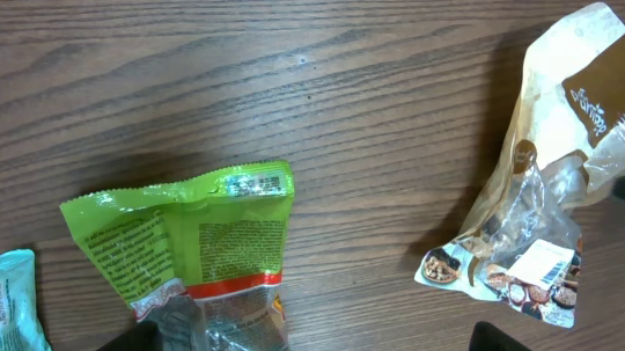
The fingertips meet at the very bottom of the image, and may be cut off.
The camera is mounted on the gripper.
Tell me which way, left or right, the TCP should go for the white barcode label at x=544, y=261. Right
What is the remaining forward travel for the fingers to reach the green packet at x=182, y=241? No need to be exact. Roughly 5 inches
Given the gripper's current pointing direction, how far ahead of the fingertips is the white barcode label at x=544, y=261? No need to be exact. Roughly 7 inches
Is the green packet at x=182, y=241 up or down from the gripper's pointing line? Down
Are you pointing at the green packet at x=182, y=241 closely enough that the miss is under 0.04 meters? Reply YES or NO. NO
